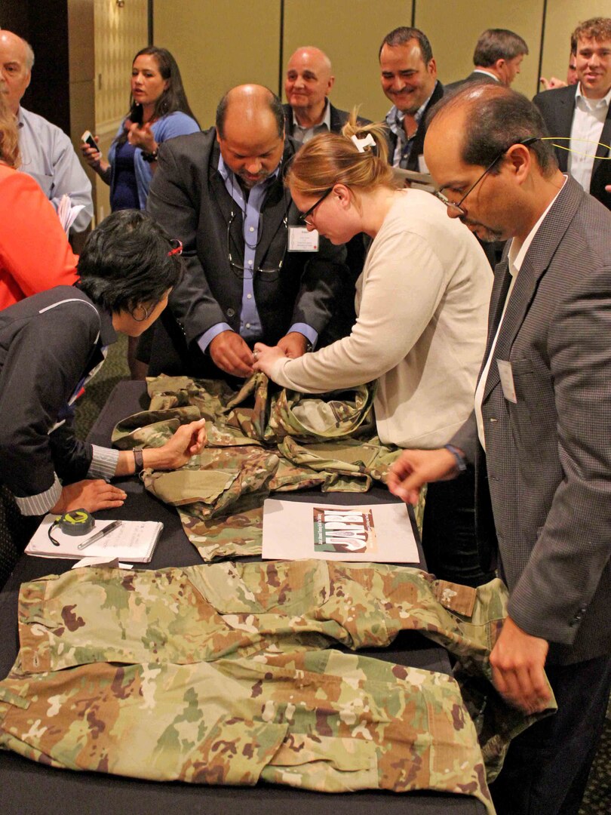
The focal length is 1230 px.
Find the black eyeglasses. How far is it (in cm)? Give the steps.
Pixel: (481, 176)
Edges: (446, 205), (537, 136)
Apparent size = √((537 - 446)² + (205 - 136)²) = 114 px
Physical size ≈ 16.5 cm
Distance from the camera = focal length × physical size / apparent size = 1230 × 16.5 / 114 = 178.0 cm
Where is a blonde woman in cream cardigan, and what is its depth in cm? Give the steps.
Pixel: (398, 318)
Edges: (349, 125), (467, 582)
Apparent size = √((467 - 349)² + (582 - 125)²) = 472 px
Physical size ≈ 88.7 cm
Distance from the camera = focal length × physical size / apparent size = 1230 × 88.7 / 472 = 231.1 cm
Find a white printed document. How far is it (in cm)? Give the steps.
Pixel: (338, 532)
Edges: (263, 527), (415, 539)
Apparent size = √((415 - 263)² + (539 - 527)²) = 152 px
Physical size ≈ 26.0 cm
Distance from the camera = focal length × physical size / apparent size = 1230 × 26.0 / 152 = 210.4 cm
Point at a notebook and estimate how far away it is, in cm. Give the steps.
Pixel: (108, 546)
Edges: (29, 542), (157, 539)
Apparent size = √((157 - 29)² + (542 - 539)²) = 128 px
Physical size ≈ 21.4 cm
Distance from the camera = focal length × physical size / apparent size = 1230 × 21.4 / 128 = 205.6 cm
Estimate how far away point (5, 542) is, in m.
2.10
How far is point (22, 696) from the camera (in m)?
1.70
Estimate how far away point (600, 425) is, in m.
1.60
